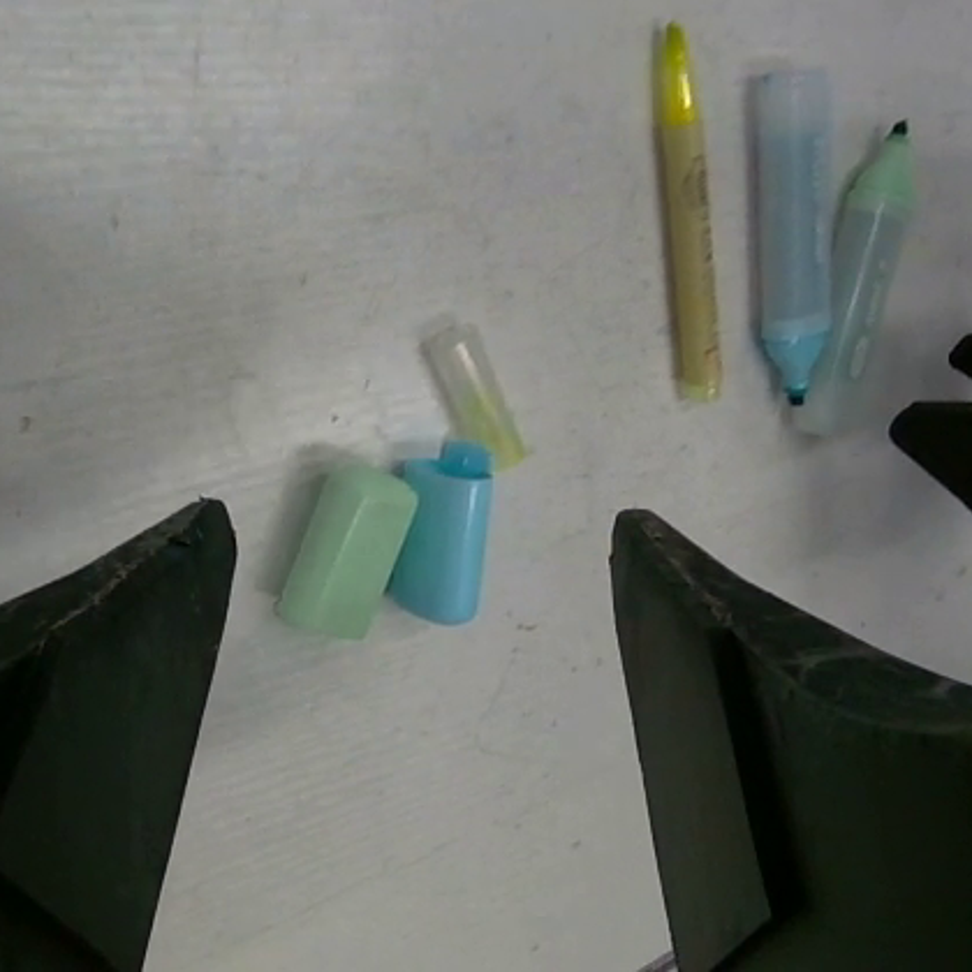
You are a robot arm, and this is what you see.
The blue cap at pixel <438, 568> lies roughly seventy-nine millimetres from the fingertips.
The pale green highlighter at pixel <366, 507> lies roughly sixty-five millimetres from the fingertips.
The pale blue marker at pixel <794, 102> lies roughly one hundred eighty-six millimetres from the fingertips.
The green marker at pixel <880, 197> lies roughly two hundred fourteen millimetres from the fingertips.
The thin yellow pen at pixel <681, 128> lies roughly one hundred fifty-three millimetres from the fingertips.
